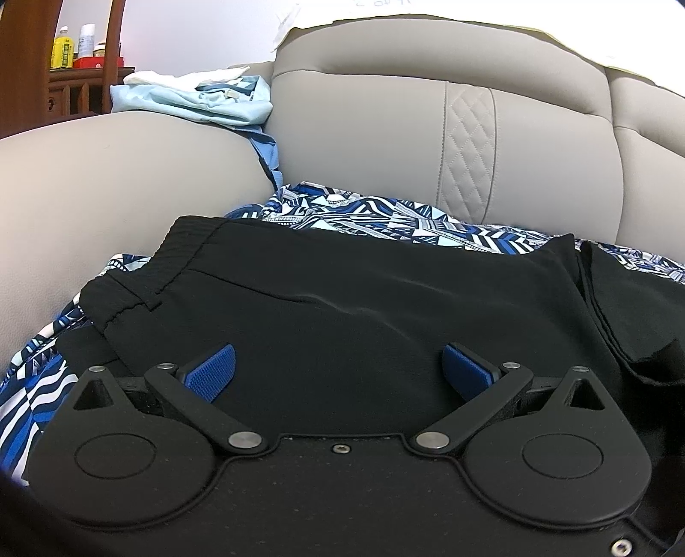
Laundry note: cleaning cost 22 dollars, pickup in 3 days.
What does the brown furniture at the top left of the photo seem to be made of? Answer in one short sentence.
It seems to be made of wood.
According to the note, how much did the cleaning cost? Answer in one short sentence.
The cleaning cost 22 dollars.
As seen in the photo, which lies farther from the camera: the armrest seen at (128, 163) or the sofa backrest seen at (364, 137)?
sofa backrest
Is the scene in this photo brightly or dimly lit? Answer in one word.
Brightly
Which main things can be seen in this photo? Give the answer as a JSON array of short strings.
["sofa", "black garment", "blue and white patterned fabric", "pile of cloth", "yellow bottle", "brown furniture", "black gripper"]
